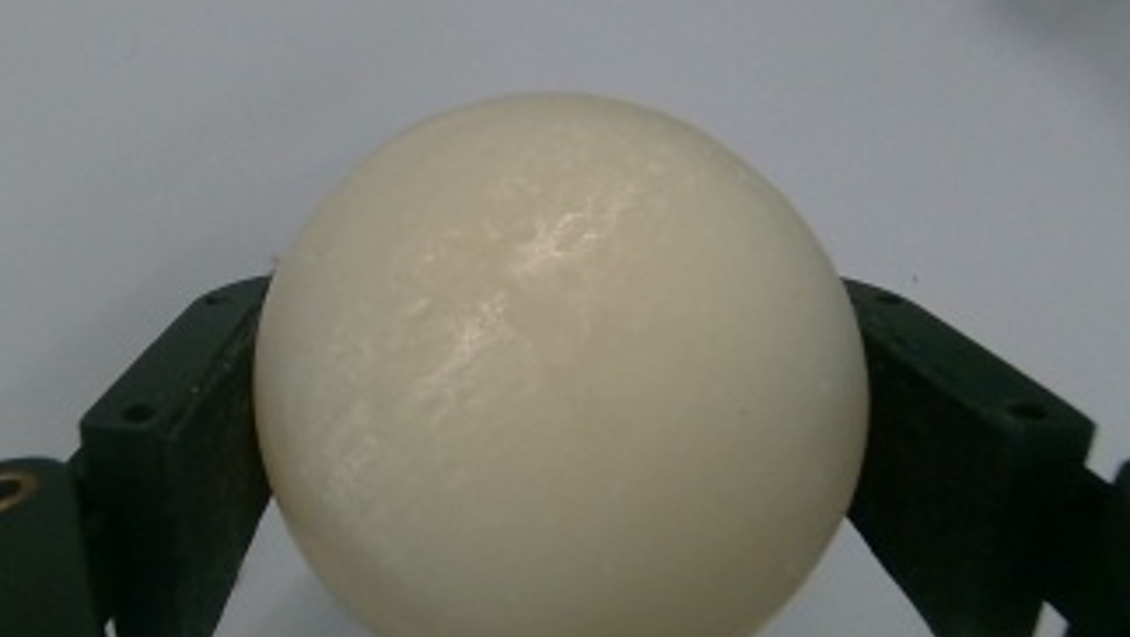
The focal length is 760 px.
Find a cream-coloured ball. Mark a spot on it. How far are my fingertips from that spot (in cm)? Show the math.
Where the fingertips would meet: at (526, 330), depth: about 11.4 cm
Cream-coloured ball: at (561, 393), depth: about 6.7 cm
Ahead = object depth - fingertip depth = 6.7 - 11.4 = -4.7 cm
Right of the fingertips: about -0.1 cm
Down from the fingertips: about 0.3 cm
Straight-line distance = sqrt(ahead^2 + right^2 + down^2) = sqrt((-4.7)^2 + (-0.1)^2 + 0.3^2) = 4.7 cm
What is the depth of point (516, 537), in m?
0.066
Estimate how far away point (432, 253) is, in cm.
7.3
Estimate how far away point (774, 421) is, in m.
0.069
